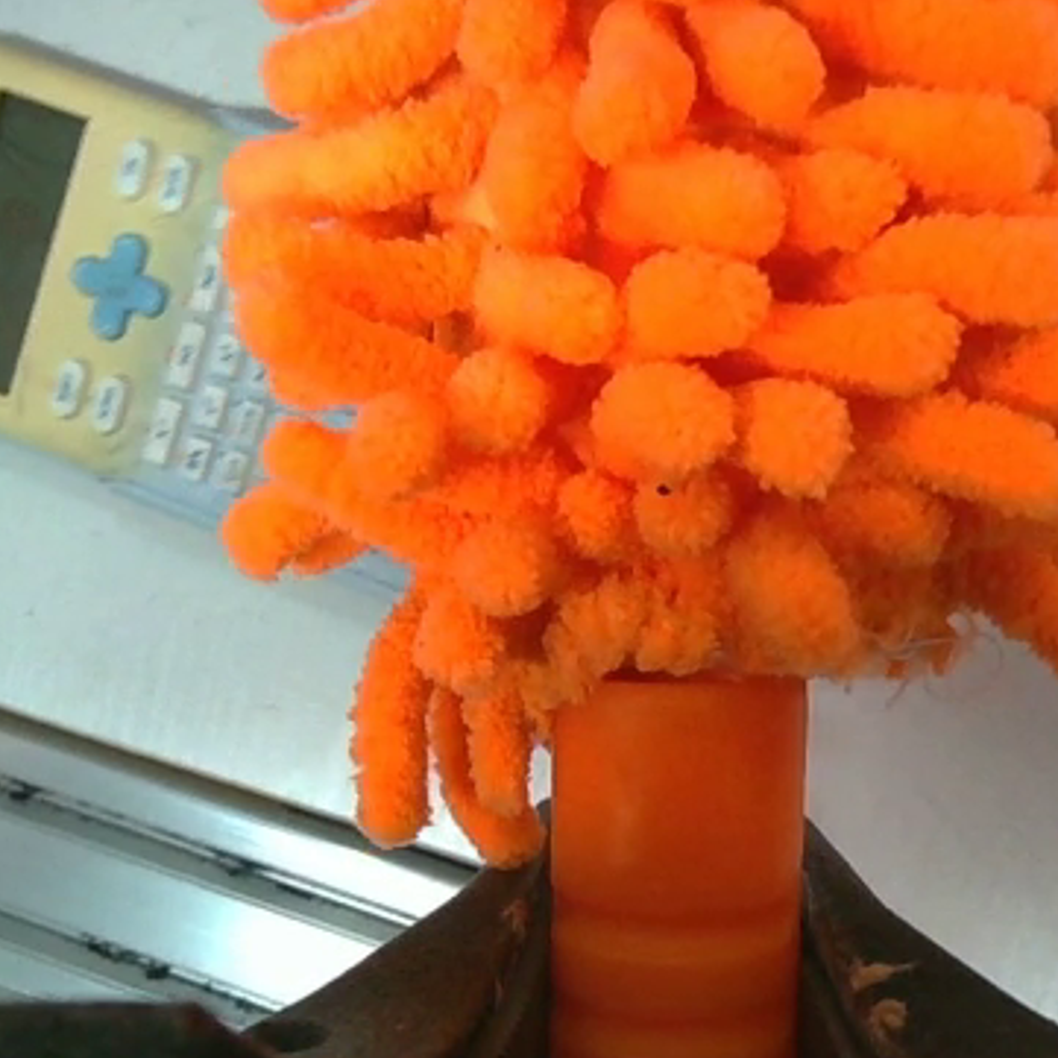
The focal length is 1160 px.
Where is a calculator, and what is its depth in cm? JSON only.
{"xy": [48, 297], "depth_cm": 24.1}
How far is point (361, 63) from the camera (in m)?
0.096
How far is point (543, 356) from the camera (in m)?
0.095
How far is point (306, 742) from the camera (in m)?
0.254
